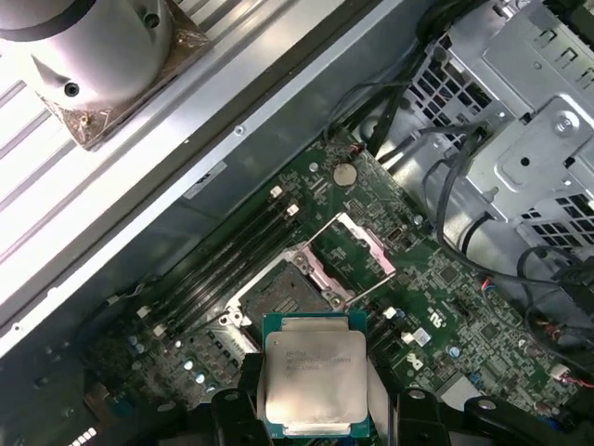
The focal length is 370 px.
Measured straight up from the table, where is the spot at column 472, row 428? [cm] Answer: Its height is 22.3 centimetres.
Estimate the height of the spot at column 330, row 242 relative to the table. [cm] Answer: It's 1.7 centimetres up.
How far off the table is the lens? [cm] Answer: The camera is at 33.5 centimetres.
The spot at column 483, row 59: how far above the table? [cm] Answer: Its height is 9.6 centimetres.
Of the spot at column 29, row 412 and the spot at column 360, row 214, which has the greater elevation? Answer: The spot at column 29, row 412 is higher.
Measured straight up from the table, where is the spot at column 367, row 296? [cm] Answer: Its height is 1.6 centimetres.
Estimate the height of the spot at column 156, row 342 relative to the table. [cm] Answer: It's 2.0 centimetres up.
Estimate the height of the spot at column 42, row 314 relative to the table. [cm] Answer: It's 16.8 centimetres up.
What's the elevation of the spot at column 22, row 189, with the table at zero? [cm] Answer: Its height is 0.0 centimetres.
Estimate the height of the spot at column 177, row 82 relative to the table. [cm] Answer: Its height is 0.0 centimetres.
